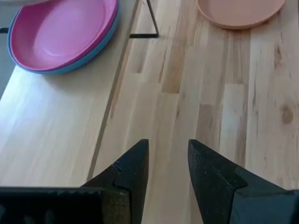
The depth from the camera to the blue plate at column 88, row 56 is twenty-nine centimetres.
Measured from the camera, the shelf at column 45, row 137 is twenty-nine centimetres away.
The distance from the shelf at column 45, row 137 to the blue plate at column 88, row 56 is thirteen centimetres.
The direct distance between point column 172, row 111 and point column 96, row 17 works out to twenty-two centimetres.
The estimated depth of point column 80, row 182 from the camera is twenty-five centimetres.
